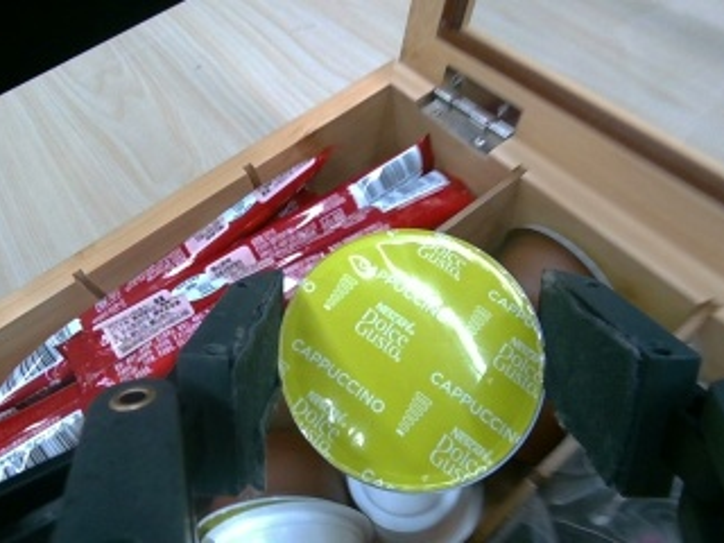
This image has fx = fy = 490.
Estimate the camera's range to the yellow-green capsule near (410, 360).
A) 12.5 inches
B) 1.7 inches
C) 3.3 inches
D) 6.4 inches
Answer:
C
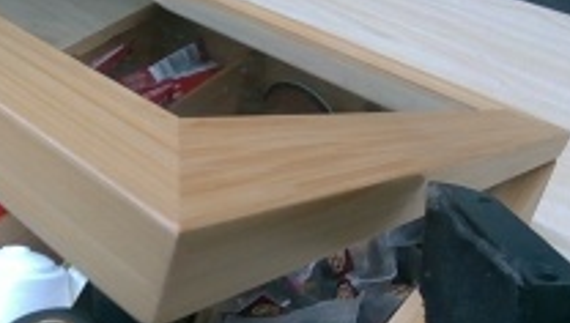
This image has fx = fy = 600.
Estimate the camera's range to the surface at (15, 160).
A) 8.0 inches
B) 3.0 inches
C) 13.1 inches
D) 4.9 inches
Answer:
B
